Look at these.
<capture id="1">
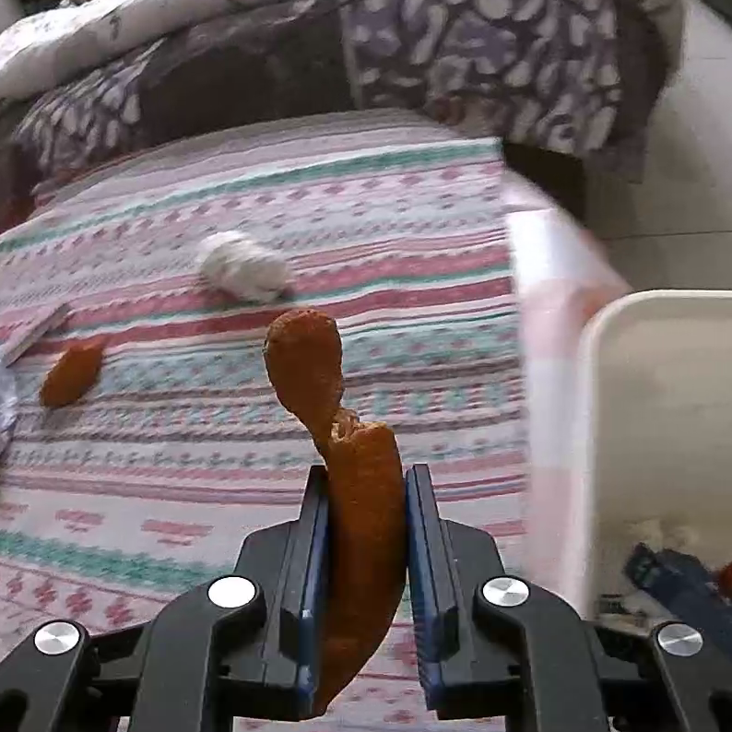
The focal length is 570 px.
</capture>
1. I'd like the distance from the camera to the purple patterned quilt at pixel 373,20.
50.5 cm
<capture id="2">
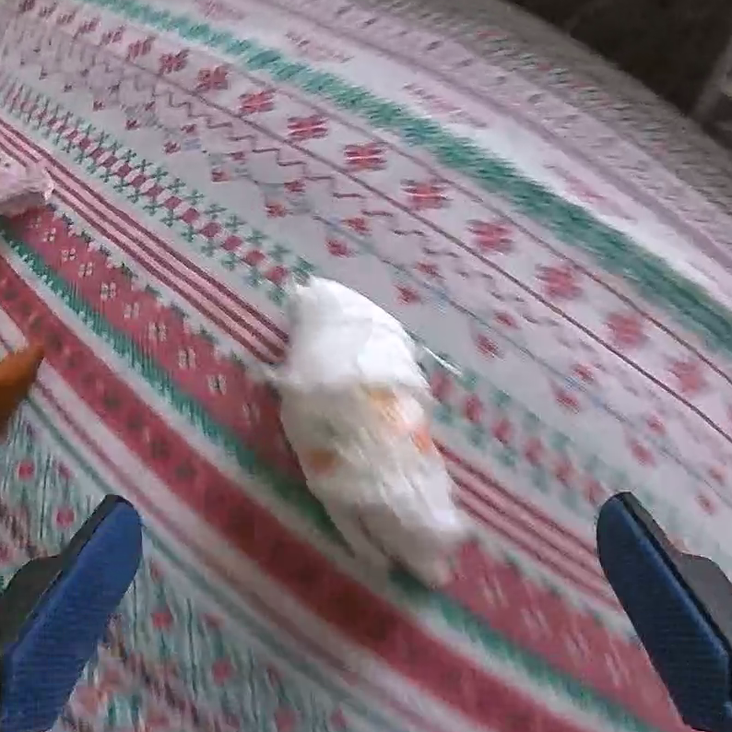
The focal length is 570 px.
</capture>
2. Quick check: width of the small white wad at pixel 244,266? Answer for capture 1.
3.9 cm
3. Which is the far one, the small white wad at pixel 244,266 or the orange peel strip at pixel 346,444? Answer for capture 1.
the small white wad
